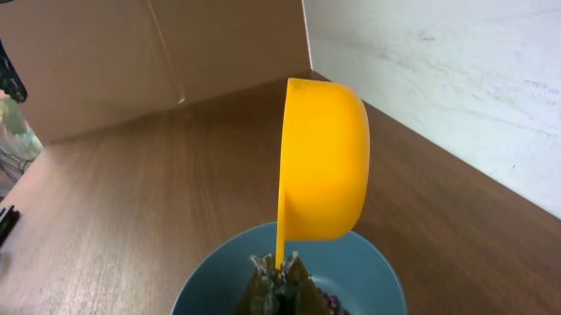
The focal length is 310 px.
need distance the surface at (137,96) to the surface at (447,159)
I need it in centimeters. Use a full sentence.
In the real scene, the surface at (137,96) and the surface at (447,159) are separated by 79.3 centimeters, point to point.
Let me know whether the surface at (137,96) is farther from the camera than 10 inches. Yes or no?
yes
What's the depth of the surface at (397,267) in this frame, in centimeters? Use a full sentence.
The surface at (397,267) lies at roughly 34.1 centimeters from the camera.
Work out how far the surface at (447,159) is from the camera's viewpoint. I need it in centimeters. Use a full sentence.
From where the picture was taken, the surface at (447,159) is about 48.9 centimeters away.
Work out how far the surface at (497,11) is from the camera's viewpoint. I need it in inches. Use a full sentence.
Relative to the camera, the surface at (497,11) sits at a depth of 14.1 inches.
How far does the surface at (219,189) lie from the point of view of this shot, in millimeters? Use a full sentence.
The camera sees the surface at (219,189) at a depth of 526 millimeters.
